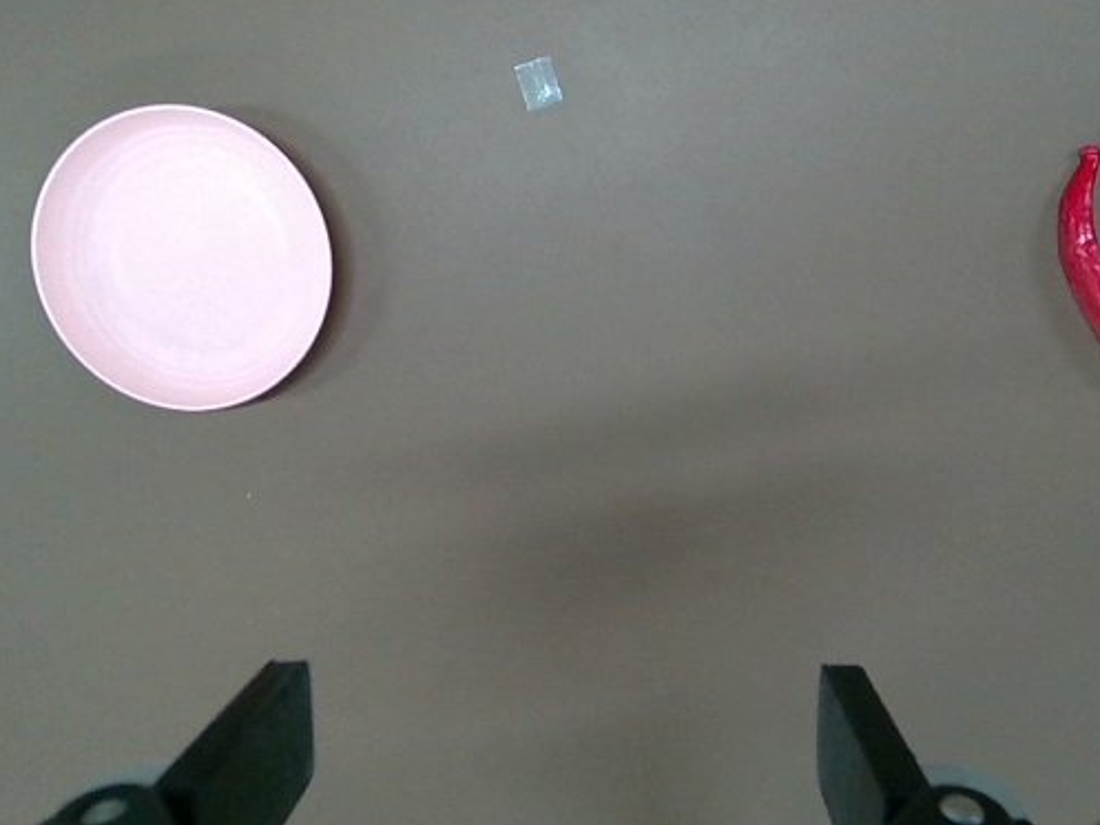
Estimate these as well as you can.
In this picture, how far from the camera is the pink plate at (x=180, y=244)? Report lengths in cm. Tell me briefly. I'd say 56.9 centimetres.
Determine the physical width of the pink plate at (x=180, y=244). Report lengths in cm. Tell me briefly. Around 20.0 centimetres, I'd say.
